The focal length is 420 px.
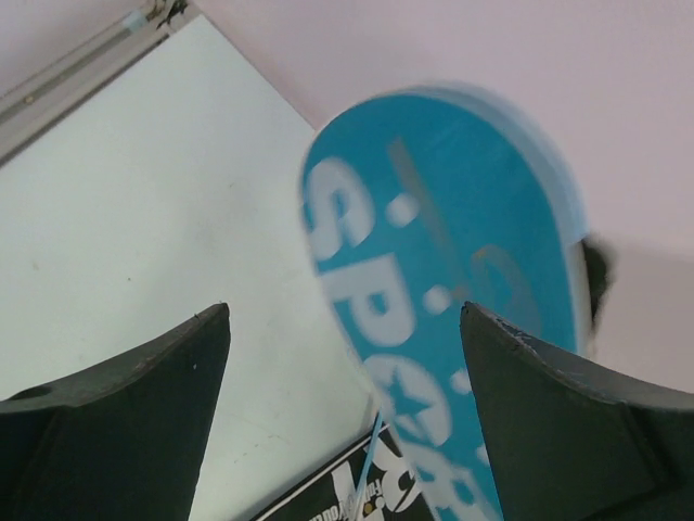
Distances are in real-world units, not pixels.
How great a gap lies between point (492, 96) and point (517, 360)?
1.574ft

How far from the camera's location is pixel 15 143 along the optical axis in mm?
386

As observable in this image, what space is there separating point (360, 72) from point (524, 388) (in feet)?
1.719

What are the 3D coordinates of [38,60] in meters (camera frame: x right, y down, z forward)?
(-0.310, -0.202, 0.417)

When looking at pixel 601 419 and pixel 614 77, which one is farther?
pixel 614 77

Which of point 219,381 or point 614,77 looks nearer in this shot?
point 219,381

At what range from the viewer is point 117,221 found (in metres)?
0.424

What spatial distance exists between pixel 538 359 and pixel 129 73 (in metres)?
0.528

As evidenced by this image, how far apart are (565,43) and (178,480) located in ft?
1.676

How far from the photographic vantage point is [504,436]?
0.110 m

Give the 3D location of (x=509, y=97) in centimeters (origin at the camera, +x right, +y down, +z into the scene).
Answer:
(18.8, -19.7, 49.9)

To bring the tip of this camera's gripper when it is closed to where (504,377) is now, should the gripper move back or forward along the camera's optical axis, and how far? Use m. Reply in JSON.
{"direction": "back", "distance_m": 0.040}

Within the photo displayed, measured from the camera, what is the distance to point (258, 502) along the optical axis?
17.74 inches

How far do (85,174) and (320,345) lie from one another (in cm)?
32.4

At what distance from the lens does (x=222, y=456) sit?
438mm

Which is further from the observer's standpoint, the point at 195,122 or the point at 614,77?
the point at 195,122

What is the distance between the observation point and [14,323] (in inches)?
13.91

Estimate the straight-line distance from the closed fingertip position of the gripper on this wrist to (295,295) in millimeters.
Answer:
398

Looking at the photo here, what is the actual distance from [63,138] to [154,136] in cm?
8.8

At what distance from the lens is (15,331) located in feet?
1.158

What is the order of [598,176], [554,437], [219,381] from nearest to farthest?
[554,437] < [219,381] < [598,176]

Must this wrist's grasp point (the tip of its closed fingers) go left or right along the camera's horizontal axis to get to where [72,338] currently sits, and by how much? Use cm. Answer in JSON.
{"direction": "left", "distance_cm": 24.9}

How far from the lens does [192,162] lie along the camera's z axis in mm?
491

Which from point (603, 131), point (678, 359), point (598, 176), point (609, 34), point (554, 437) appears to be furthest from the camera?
point (678, 359)

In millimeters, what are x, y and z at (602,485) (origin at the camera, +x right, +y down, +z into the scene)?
(41, 36, 69)

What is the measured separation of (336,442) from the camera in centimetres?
52.8

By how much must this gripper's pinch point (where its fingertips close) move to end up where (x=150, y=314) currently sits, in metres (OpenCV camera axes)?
(-0.200, 0.033, 0.275)
